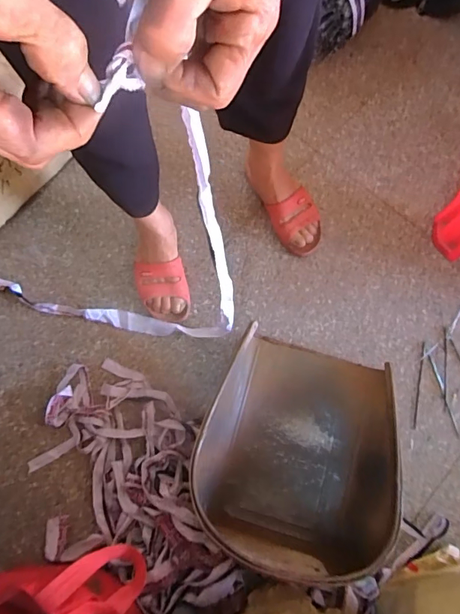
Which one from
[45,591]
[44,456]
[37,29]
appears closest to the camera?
[37,29]

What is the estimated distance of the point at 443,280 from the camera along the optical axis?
0.87 m

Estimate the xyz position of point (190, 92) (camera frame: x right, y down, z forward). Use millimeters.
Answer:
(-20, -111, 217)

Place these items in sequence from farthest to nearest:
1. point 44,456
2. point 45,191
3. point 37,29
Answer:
point 45,191, point 44,456, point 37,29

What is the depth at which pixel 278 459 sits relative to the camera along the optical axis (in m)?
0.78

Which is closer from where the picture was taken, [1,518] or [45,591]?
[45,591]

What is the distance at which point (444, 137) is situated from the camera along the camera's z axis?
95.3 centimetres

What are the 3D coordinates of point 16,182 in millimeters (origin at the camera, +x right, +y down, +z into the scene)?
(-414, -243, 813)

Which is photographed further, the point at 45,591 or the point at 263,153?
the point at 263,153

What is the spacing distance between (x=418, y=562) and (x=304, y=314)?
485 mm

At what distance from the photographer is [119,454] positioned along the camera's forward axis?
76.7cm

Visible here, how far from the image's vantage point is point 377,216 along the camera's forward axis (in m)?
0.91

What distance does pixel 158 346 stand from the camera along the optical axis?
2.714 feet

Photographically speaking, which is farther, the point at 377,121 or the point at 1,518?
the point at 377,121

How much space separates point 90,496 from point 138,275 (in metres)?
0.41

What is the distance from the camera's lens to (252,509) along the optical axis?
74.9 cm

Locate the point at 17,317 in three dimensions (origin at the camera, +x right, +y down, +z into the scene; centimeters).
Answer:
(-42.5, 2.0, 83.8)

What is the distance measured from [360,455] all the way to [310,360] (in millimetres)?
193

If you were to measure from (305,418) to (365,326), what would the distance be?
22.1 centimetres

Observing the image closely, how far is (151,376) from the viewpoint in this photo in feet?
2.66

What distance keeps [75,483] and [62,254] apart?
45.3 centimetres

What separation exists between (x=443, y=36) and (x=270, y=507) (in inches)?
46.42

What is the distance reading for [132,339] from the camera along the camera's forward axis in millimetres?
826
